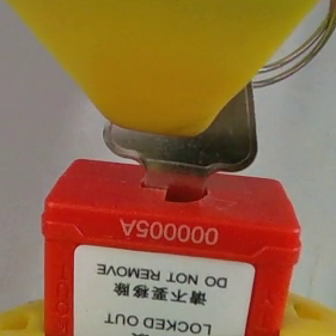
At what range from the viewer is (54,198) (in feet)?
0.23

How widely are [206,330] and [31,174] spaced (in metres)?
0.16

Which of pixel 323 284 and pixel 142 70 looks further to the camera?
pixel 323 284

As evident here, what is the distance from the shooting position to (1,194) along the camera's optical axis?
21.6cm

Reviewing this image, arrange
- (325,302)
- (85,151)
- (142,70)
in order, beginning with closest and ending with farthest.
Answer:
(142,70), (325,302), (85,151)

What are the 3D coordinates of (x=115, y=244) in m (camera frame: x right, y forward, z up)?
(-0.008, 0.069, -0.011)

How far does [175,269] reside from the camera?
0.228 feet

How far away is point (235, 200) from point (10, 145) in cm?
16.7

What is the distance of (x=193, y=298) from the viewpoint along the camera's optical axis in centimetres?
7.1

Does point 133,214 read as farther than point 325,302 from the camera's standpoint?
No

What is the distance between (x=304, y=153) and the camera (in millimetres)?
183

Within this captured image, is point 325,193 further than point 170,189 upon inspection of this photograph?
Yes

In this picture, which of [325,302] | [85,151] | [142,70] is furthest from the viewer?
[85,151]

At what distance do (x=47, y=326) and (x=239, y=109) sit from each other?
4.6 cm

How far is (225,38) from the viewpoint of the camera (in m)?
0.05

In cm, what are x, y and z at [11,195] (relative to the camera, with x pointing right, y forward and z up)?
(-7.2, 21.5, -1.3)

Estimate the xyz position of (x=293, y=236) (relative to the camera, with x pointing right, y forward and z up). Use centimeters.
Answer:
(1.8, 6.8, -1.0)

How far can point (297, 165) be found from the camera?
18.3 centimetres

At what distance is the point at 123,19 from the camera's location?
48 mm

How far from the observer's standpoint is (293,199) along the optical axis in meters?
0.18

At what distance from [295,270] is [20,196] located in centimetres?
12.2

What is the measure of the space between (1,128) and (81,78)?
0.17 meters
